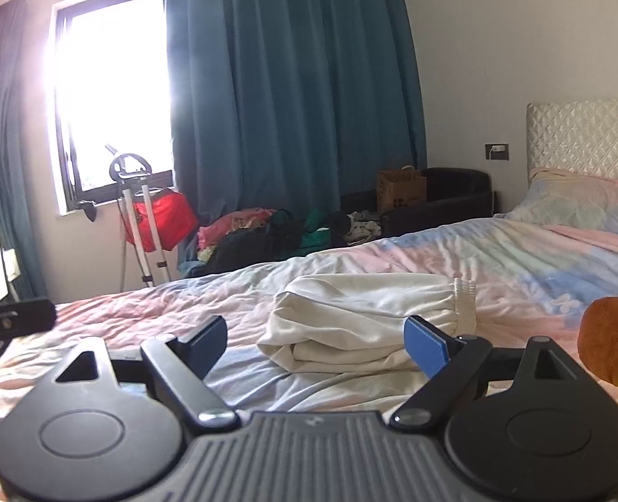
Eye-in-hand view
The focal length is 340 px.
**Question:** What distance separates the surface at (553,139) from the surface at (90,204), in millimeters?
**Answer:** Best guess: 2411 mm.

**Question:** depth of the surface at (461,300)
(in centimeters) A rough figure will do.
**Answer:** 51 cm from the camera.

